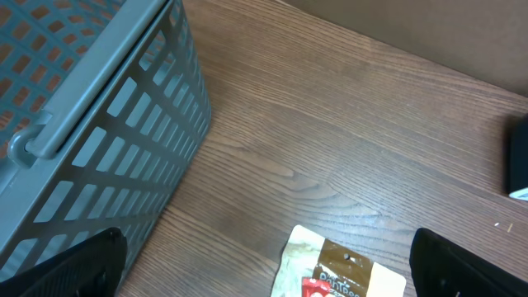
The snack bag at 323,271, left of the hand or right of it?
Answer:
Right.
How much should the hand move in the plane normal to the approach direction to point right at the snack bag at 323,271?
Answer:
Right by 75 millimetres, down by 218 millimetres.
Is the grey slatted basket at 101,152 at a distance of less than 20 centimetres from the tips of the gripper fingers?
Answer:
Yes.
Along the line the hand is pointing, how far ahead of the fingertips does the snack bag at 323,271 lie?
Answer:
168 millimetres.
